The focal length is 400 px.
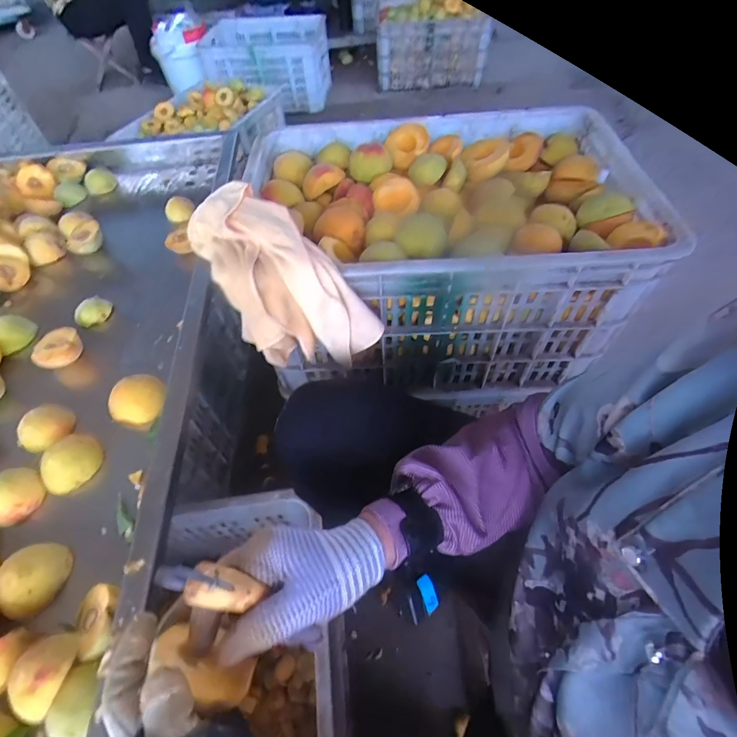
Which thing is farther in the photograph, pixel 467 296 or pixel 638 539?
pixel 467 296

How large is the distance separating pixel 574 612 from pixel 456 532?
0.096 metres

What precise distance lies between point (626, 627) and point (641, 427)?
11.5cm

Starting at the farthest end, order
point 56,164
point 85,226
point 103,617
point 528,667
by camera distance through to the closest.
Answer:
point 56,164
point 85,226
point 103,617
point 528,667

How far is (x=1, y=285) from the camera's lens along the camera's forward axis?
65.4cm

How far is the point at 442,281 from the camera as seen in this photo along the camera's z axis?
44.8cm

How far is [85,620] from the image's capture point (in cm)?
36.7

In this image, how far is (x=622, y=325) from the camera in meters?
0.525

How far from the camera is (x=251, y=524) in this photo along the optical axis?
0.616 meters

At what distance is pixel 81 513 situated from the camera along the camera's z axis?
455 millimetres

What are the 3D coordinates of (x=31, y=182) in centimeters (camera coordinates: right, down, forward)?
(-68.0, -37.6, 79.8)

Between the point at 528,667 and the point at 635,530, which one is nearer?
the point at 635,530

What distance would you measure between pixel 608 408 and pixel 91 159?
3.522 feet

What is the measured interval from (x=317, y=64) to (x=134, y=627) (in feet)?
7.242

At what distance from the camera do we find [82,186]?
32.33 inches

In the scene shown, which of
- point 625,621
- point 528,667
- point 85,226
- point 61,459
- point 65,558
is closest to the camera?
point 625,621

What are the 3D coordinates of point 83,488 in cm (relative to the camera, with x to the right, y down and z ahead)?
(-33.5, 14.1, 46.5)

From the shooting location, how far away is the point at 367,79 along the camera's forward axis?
2.023 m

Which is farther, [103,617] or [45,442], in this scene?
[45,442]

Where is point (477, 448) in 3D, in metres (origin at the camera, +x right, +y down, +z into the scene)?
(0.099, 0.073, 0.358)

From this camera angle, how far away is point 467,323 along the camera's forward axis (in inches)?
21.05

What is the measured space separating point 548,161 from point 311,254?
435 mm

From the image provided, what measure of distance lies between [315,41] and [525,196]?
2.078m
